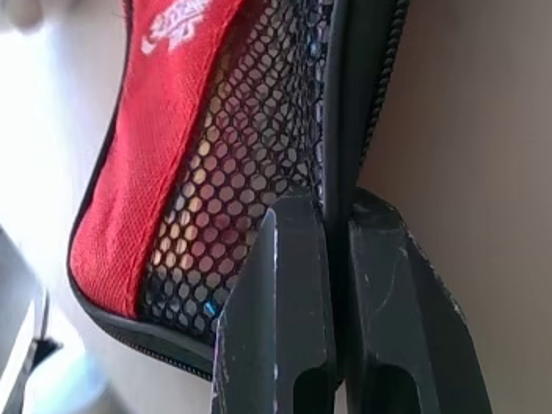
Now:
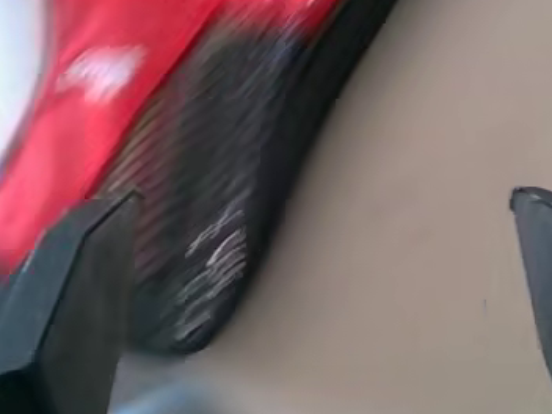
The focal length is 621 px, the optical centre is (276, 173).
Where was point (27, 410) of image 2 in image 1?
on the gripper
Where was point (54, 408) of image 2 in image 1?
on the gripper
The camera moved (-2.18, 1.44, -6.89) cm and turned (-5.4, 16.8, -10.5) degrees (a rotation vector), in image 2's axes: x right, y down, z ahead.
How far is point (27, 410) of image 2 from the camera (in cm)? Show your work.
In image 1: it moves with the camera, so can't triangulate
Depth by eye ≈ 7.3 cm
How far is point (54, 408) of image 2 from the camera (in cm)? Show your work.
In image 1: it moves with the camera, so can't triangulate
Depth by eye ≈ 7.5 cm
